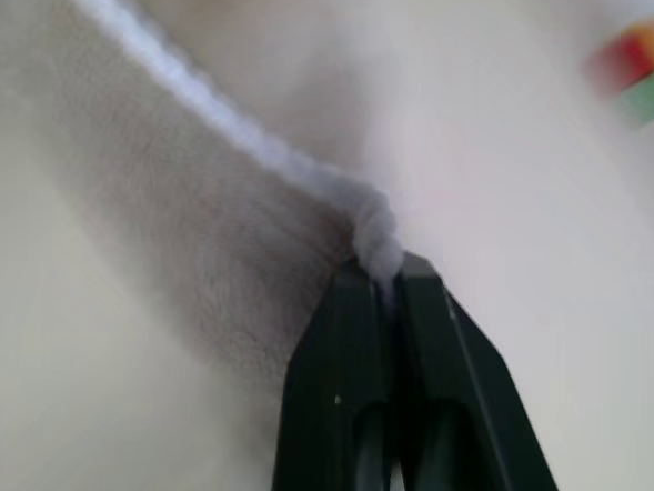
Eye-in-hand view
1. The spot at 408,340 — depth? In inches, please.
Depth: 2.6 inches.
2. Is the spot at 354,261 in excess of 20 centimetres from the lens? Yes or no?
No
